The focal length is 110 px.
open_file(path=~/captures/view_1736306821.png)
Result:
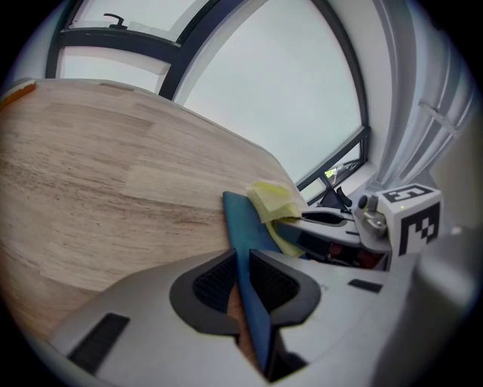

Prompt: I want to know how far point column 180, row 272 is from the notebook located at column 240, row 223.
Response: 8.1 centimetres.

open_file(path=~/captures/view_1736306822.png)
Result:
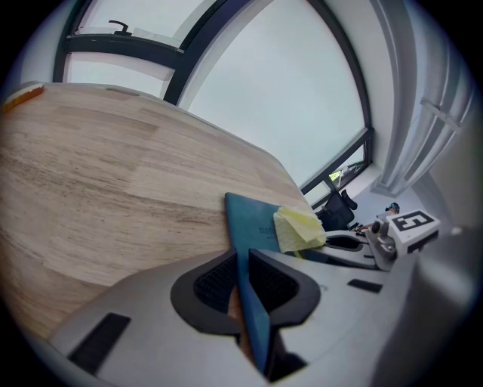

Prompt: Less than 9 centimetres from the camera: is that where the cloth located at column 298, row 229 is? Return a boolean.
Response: False

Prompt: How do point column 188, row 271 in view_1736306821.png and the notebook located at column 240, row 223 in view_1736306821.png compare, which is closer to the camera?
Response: Point column 188, row 271 in view_1736306821.png.

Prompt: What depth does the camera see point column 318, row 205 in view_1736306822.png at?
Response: 194.5 centimetres.

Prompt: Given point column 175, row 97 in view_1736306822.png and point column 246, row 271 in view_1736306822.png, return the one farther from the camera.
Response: Point column 175, row 97 in view_1736306822.png.

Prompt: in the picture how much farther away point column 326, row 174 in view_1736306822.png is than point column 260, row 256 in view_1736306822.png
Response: 118.0 centimetres.

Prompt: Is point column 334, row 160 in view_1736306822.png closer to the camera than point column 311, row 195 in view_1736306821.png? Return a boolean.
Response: True

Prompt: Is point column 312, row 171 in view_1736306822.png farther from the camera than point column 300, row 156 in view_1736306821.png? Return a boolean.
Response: True

